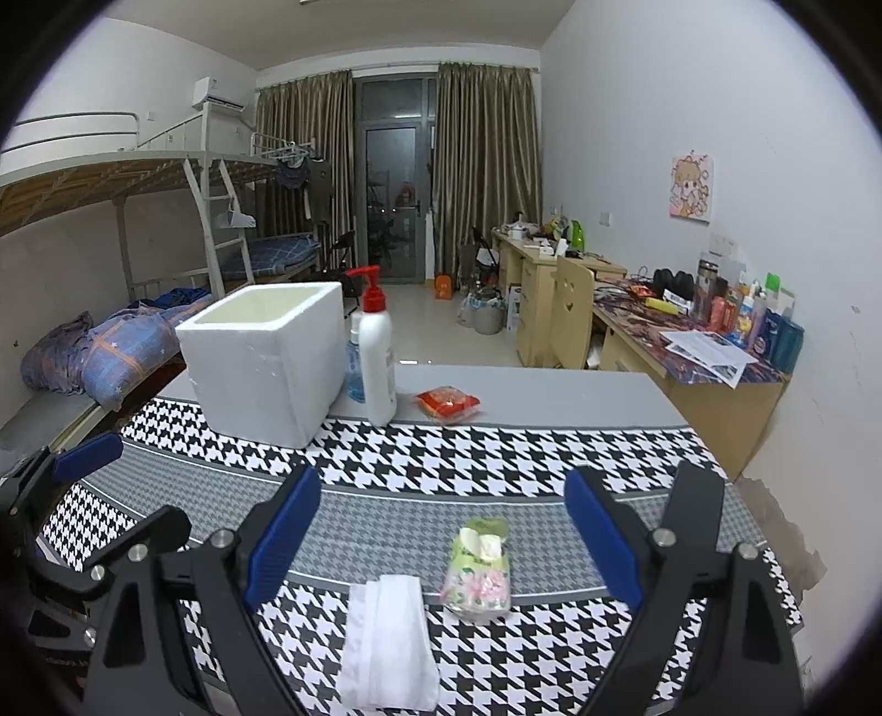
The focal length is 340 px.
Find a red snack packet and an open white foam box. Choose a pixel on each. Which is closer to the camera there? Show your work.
Red snack packet: at (448, 404), depth ≈ 43.8 cm
Open white foam box: at (265, 357), depth ≈ 32.0 cm
Compare the depths: 32.0 < 43.8
Answer: open white foam box
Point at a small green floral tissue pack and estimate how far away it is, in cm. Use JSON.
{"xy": [478, 568], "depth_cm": 23.0}
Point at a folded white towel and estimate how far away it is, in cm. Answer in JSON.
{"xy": [389, 642], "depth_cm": 18.1}
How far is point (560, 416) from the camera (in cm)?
45.6
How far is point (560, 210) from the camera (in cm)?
272.8
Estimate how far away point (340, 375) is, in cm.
48.7
